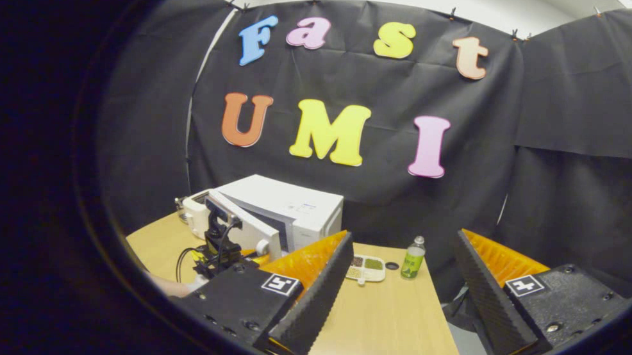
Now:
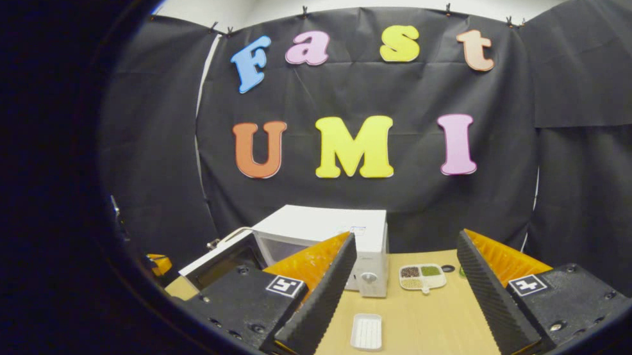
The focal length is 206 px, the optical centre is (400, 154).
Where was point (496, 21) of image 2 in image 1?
[500, 32]
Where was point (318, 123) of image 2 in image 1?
[301, 103]
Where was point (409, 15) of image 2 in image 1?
[411, 14]
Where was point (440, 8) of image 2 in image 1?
[444, 11]
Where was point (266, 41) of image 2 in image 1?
[274, 21]
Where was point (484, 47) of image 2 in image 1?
[480, 56]
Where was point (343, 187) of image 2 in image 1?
[311, 168]
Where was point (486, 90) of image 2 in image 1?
[471, 98]
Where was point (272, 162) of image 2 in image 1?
[252, 133]
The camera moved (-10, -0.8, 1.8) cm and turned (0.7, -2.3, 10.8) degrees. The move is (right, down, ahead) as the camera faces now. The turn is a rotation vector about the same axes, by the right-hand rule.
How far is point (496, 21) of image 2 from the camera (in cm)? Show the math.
Match in image 1: (500, 32)
Lens distortion: too large to triangulate
Depth ≈ 85.7 cm
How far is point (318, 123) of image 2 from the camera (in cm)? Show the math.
Match in image 1: (301, 103)
Lens distortion: too large to triangulate
Depth ≈ 87.9 cm
